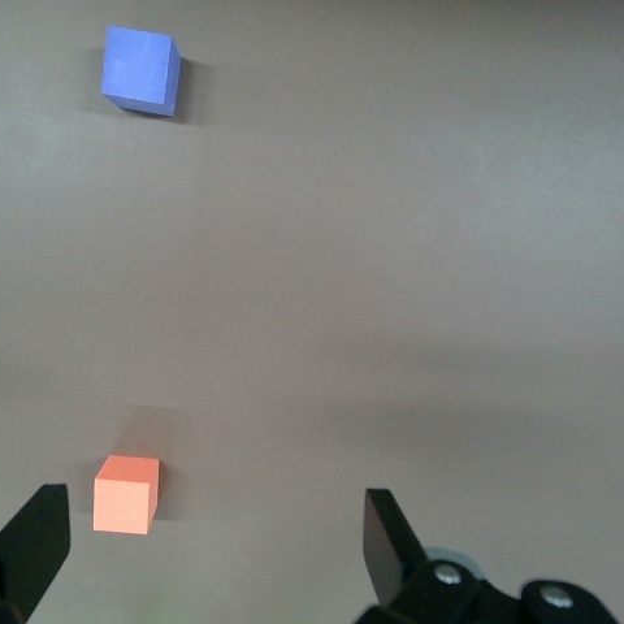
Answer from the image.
Q1. To get the orange block seen at x=125, y=494 more centred, should the arm rotate the camera a bit left? Return JSON.
A1. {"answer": "yes"}

Q2. Were the photo printed and hung upside down on a wall, which of the purple block seen at x=141, y=70 or the orange block seen at x=125, y=494 would be seen nearer the floor? Return JSON.
A2. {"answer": "the purple block"}

